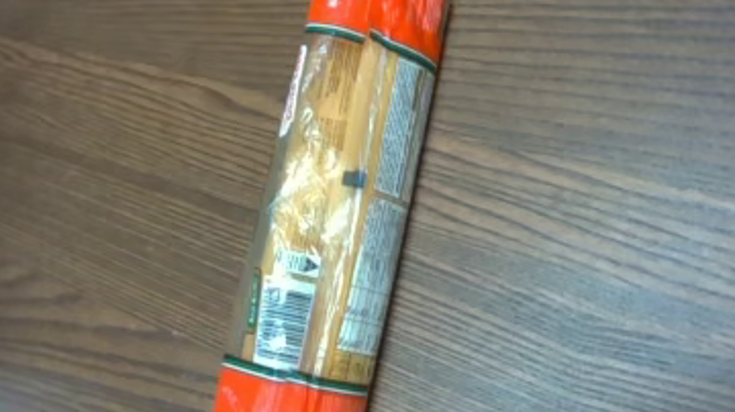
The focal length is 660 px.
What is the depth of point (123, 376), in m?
0.423
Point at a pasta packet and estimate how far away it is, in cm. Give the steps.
Location: (333, 217)
Opposite edges: (261, 210), (401, 238)
Span in pixels = √((401 − 261)² + (238 − 210)²) = 143 px
Physical span ≈ 7.6 cm
Distance = focal length × physical span ÷ span in pixels = 660 × 7.6 ÷ 143 = 35.1 cm
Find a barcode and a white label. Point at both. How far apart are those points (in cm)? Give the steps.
Barcode: at (288, 296), depth ≈ 32.9 cm
White label: at (388, 215), depth ≈ 35.6 cm
Difference in the image plane ≈ 6.5 cm
Depth difference = 35.6 − 32.9 = 2.7 cm
Total distance = √(difference in the image plane² + depth difference²) = √(6.5² + 2.7²) = 7.0 cm
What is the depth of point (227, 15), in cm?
45.5
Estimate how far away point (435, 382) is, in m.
0.350
